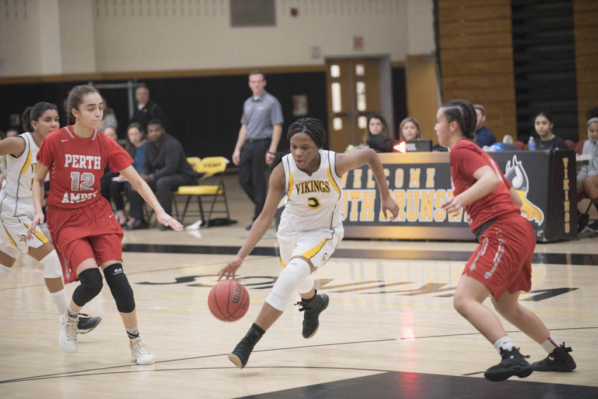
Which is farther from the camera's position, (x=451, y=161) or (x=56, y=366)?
(x=56, y=366)

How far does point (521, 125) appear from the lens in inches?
1163

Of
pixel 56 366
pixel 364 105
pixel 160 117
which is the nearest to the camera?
pixel 56 366

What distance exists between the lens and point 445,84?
98.1ft

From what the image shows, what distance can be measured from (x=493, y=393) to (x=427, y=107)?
110 feet

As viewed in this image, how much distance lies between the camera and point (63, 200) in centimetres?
955

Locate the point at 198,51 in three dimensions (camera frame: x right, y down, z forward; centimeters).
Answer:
(-252, -372, 4100)

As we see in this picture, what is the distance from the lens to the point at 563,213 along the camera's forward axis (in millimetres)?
17113

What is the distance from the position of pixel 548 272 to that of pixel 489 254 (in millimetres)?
6556

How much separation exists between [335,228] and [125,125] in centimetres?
3128

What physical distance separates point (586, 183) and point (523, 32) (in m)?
11.6

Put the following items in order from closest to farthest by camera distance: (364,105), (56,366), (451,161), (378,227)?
1. (451,161)
2. (56,366)
3. (378,227)
4. (364,105)

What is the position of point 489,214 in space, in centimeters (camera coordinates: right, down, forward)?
(92, 7, 792)

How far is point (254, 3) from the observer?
41094 millimetres

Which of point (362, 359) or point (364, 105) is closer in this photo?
point (362, 359)

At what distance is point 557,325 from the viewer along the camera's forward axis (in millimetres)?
10370

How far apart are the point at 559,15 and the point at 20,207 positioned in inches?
733

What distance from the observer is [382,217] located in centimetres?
1852

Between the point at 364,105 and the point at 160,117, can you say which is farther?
the point at 364,105

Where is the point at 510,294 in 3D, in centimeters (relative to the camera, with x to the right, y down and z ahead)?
(104, 47, 806)

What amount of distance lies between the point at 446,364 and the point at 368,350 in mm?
899

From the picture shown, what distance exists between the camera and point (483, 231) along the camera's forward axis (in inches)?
313

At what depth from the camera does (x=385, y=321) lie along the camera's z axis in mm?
11110
